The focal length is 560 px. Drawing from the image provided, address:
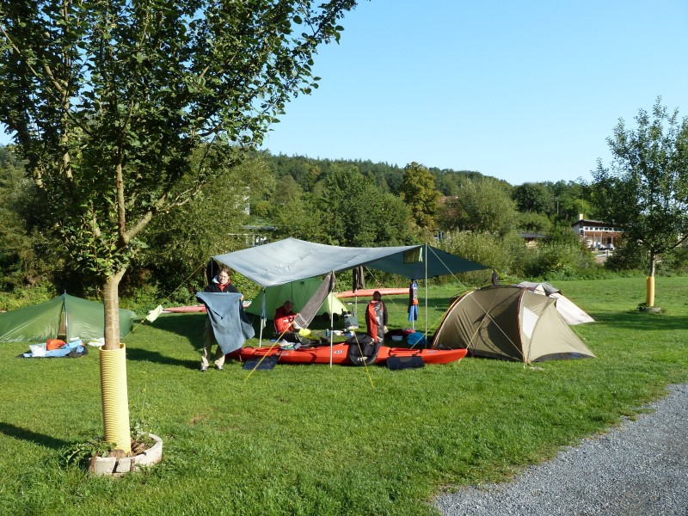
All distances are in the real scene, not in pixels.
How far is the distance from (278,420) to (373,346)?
12.4 ft

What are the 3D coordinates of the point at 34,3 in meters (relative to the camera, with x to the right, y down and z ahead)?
(-2.45, -2.02, 4.45)

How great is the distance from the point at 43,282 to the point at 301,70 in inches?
945

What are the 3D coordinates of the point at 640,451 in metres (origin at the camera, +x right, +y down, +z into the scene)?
(2.98, 1.95, 5.63)

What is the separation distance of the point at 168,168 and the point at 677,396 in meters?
7.24

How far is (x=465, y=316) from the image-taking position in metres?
11.0

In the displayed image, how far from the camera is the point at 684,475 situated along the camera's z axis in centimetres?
503

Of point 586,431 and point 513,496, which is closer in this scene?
point 513,496

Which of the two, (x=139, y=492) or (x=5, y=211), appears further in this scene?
(x=5, y=211)

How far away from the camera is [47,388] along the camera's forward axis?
8.64 metres

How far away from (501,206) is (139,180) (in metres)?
53.0

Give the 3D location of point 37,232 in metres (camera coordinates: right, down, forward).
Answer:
(-13.65, -1.13, 24.95)

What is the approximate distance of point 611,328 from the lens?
14.6 metres

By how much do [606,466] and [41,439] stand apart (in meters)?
5.76

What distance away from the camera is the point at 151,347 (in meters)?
12.4

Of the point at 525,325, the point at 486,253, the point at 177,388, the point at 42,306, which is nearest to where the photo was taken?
the point at 177,388

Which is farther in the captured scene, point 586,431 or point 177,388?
point 177,388

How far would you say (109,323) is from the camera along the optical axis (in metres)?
4.98

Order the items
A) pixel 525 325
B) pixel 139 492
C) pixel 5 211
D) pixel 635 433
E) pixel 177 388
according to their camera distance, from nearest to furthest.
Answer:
pixel 139 492 → pixel 635 433 → pixel 177 388 → pixel 525 325 → pixel 5 211

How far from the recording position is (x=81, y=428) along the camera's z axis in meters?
6.30

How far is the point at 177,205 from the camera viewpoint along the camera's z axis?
5.58m

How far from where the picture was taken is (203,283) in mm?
24984

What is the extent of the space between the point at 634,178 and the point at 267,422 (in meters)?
16.5
